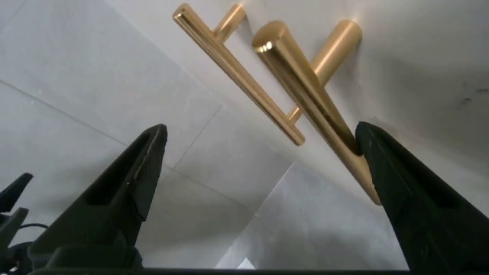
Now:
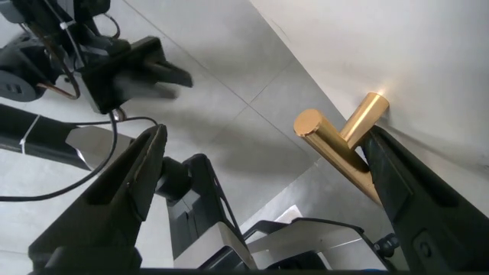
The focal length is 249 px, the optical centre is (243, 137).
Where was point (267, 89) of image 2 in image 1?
[190, 150]
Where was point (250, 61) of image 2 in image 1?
[166, 125]
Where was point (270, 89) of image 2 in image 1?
[194, 149]
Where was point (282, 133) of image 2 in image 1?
[215, 191]
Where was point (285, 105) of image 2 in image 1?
[212, 163]
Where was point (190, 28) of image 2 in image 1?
[91, 100]
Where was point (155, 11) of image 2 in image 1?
[44, 87]
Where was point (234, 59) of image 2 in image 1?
[148, 126]
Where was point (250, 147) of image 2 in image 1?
[183, 213]
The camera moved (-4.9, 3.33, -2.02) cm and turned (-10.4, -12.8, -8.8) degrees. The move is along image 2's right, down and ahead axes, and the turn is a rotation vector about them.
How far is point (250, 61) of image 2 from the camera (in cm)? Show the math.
Same point in image 1: (166, 125)
Lens distortion: small
Without the rotation = (166, 125) rotated by (10.4, 12.8, 8.8) degrees = (229, 73)
Shift in x = 229 - 250 = -21 px
Pixels from centre = 229 - 243 = -14 px
Depth = (focal length × move right - pixels from centre × move ahead) / shift = (249 × (-4.9) - (-14) × (-2.02)) / (-21) = (-1220.1 - 28.28) / (-21) = -1248.38 / (-21) = 59.4 cm
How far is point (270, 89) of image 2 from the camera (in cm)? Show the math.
Same point in image 1: (194, 149)
Lens distortion: small
Without the rotation = (194, 149) rotated by (10.4, 12.8, 8.8) degrees = (252, 100)
Shift in x = 252 - 270 = -18 px
Pixels from centre = 252 - 243 = 9 px
Depth = (focal length × move right - pixels from centre × move ahead) / shift = (249 × (-4.9) - 9 × (-2.02)) / (-18) = (-1220.1 - (-18.18)) / (-18) = -1201.92 / (-18) = 66.8 cm
